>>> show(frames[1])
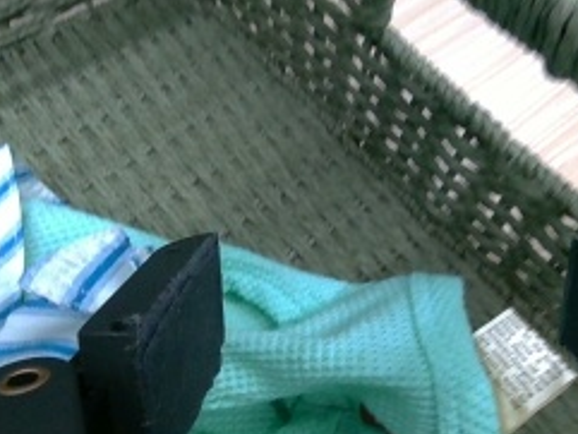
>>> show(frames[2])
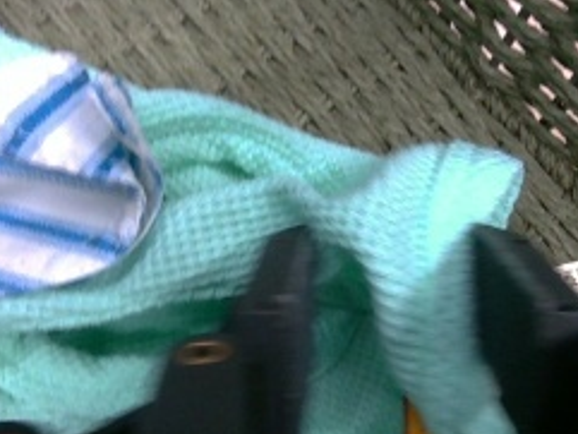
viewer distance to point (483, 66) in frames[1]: 253 millimetres.
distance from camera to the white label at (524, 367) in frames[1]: 177 millimetres.
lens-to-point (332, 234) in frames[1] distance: 206 millimetres.
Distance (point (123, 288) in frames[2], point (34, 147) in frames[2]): 33 millimetres.
